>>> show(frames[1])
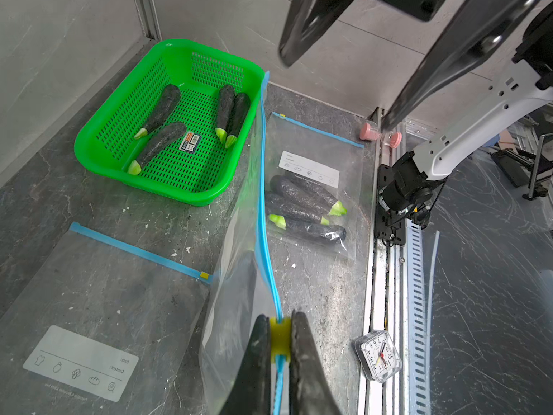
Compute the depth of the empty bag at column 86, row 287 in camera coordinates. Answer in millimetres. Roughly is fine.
403 mm.
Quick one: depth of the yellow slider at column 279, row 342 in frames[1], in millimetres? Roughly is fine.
88 mm.
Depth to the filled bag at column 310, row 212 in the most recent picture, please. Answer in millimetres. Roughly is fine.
501 mm.
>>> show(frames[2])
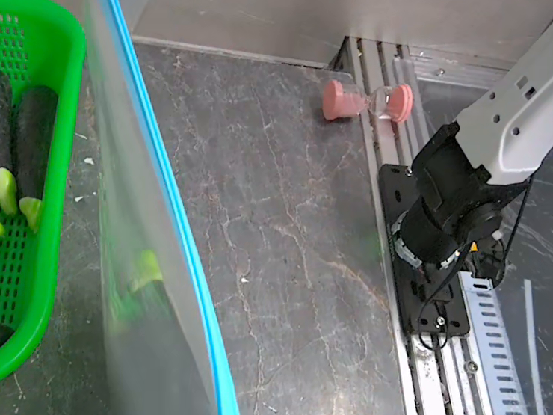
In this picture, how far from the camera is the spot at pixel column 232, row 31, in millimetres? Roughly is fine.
738 mm.
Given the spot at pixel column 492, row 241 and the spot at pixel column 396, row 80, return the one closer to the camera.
The spot at pixel column 492, row 241.
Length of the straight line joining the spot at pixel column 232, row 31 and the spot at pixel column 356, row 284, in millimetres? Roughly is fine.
401 mm.
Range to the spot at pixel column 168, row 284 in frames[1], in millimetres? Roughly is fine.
426 mm.
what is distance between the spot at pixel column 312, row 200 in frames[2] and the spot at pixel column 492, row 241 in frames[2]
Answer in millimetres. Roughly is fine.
207 mm.
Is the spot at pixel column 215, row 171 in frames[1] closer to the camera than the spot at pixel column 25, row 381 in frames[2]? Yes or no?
No.
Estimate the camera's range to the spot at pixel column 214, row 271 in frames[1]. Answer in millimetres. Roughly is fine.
447 mm.
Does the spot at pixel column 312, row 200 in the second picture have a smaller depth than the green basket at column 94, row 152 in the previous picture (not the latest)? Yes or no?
No.
